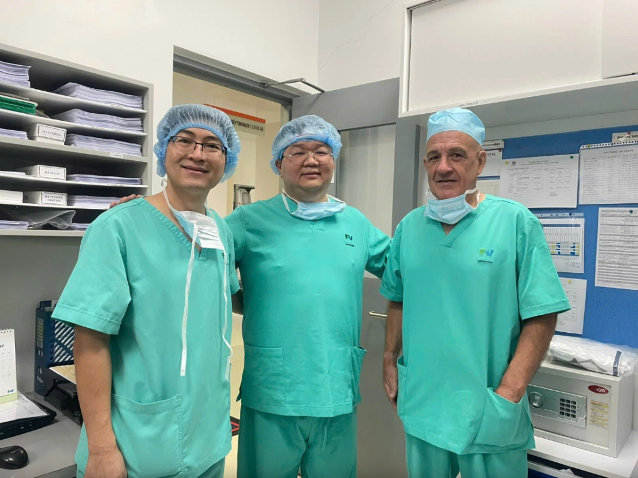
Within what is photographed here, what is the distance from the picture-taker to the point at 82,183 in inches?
56.5

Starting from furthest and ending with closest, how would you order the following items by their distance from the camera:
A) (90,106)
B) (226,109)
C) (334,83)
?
(226,109), (334,83), (90,106)

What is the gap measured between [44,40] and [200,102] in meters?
2.38

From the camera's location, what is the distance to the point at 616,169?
1.64 meters

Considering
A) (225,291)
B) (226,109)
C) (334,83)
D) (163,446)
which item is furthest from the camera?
(226,109)

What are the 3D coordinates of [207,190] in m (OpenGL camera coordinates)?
(-0.31, 0.14, -1.23)

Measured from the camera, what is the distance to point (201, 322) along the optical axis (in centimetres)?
116

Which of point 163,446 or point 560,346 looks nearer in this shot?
point 163,446

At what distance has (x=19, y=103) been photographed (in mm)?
1304

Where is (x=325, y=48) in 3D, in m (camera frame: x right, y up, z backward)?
(0.04, 1.18, -2.69)

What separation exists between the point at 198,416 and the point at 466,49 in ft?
4.89

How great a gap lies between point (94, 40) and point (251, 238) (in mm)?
1044

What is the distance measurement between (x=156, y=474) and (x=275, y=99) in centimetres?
214

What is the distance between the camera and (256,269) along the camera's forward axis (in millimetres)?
1523

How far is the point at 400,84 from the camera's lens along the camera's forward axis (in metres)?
1.75

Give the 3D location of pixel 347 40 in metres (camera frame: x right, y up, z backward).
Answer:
(0.17, 1.17, -2.57)

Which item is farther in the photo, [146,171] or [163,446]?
[146,171]

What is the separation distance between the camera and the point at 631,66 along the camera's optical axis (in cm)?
124

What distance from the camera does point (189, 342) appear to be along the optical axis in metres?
1.13

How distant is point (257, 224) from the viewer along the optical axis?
1562 millimetres

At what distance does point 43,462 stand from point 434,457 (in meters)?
1.09

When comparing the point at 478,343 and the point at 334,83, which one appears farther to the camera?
the point at 334,83

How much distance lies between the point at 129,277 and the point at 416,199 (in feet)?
4.87
